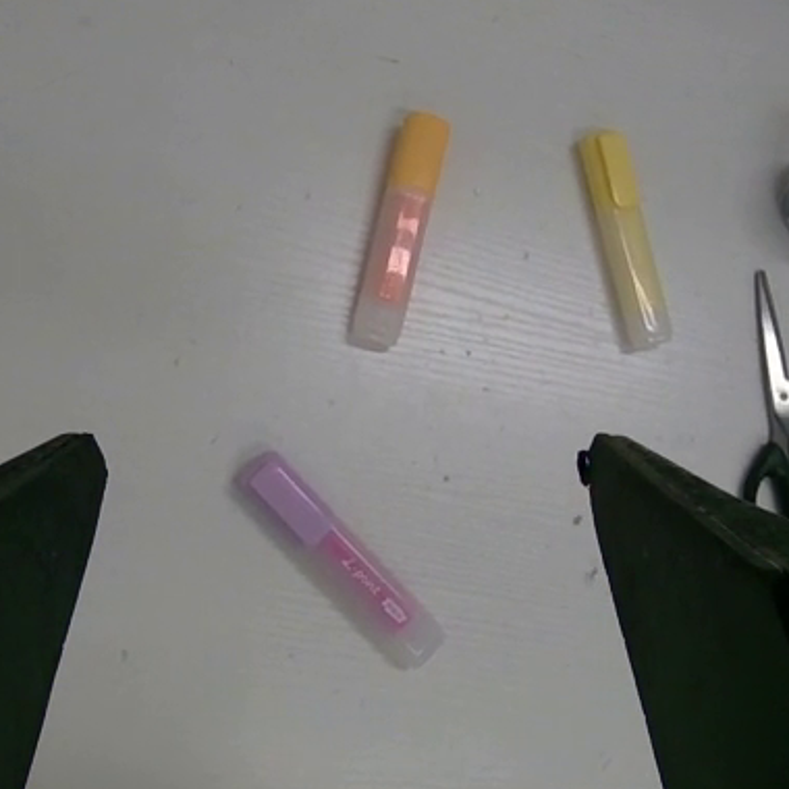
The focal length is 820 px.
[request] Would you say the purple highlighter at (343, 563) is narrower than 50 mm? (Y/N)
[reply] Y
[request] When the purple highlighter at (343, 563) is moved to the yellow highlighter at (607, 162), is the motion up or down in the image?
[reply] up
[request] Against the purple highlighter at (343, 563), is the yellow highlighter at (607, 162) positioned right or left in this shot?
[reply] right
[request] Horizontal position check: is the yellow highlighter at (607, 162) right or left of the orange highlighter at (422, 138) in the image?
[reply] right
